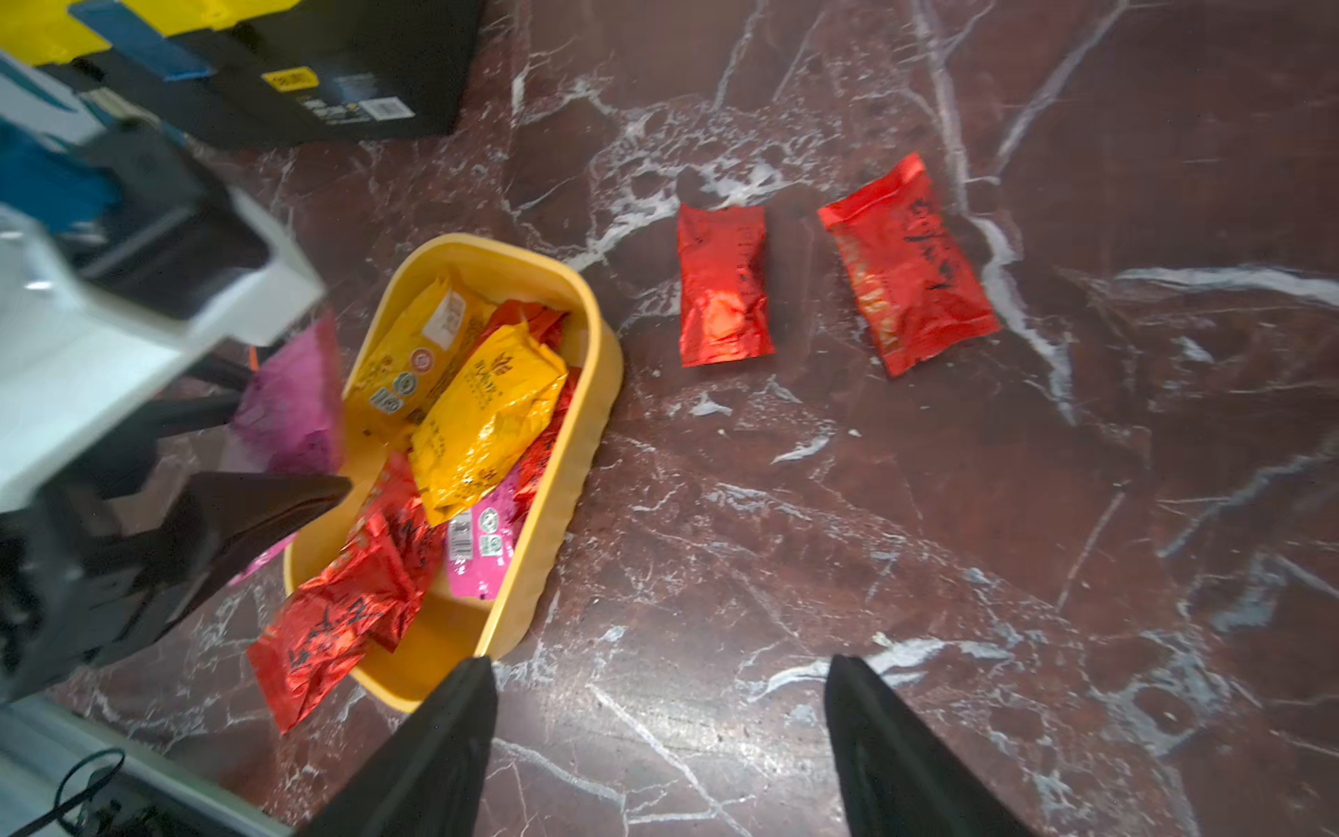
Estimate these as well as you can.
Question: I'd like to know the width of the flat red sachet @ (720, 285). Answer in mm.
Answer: About 47 mm

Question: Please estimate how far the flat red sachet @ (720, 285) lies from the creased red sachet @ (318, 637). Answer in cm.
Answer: About 27.9 cm

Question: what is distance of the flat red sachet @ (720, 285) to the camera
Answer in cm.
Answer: About 27.1 cm

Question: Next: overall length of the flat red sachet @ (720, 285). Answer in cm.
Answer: About 9.2 cm

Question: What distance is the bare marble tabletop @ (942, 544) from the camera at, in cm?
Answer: About 24.2 cm

